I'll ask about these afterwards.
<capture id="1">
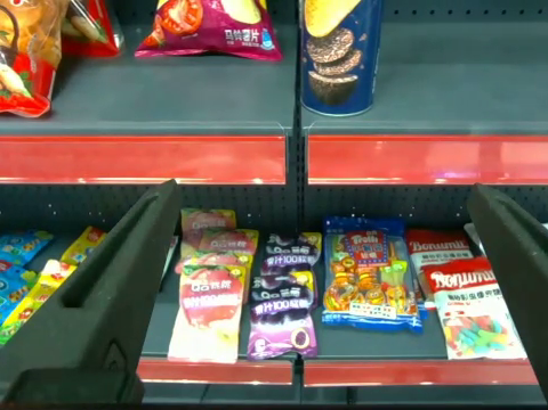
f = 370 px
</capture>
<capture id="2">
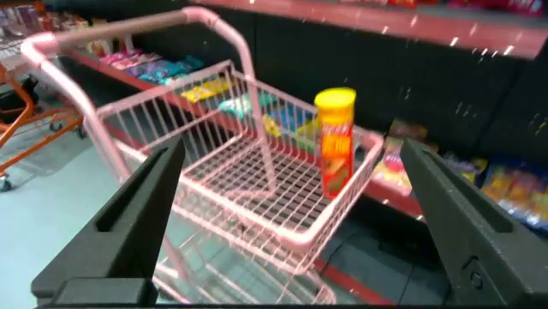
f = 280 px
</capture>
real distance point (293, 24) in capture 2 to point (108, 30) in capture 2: 63.6 cm
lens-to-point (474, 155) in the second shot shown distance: 84.7 cm
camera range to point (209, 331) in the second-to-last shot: 60.5 cm
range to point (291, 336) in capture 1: 58.6 cm
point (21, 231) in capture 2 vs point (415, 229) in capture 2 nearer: point (415, 229) in capture 2
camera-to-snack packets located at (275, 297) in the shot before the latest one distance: 64.4 cm
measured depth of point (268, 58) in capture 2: 111.4 cm
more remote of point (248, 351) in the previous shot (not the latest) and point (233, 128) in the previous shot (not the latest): point (248, 351) in the previous shot (not the latest)
